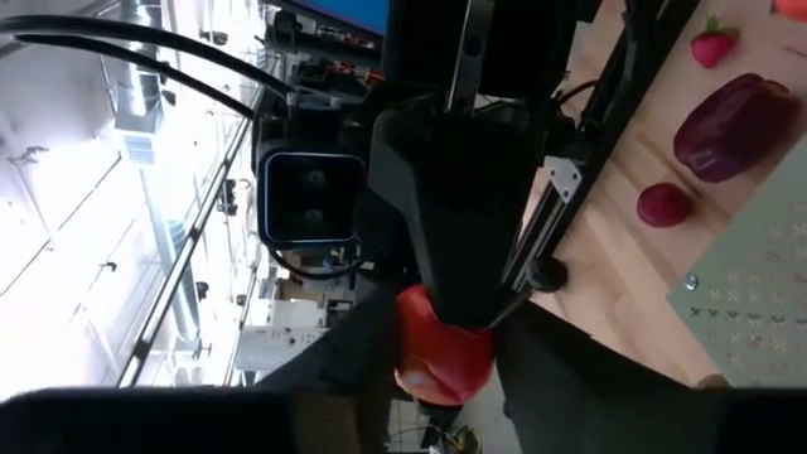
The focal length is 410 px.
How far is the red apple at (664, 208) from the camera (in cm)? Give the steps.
True size ≈ 4.3 cm
Opposite edges: (664, 183), (664, 226)
Size in pixels = 226 − 183 = 43 px
Distance = focal length × true size ÷ size in pixels = 410 × 4.3 ÷ 43 = 41.0 cm
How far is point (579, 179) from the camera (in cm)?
56.6
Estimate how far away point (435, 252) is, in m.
0.106
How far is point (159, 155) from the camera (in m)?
3.541
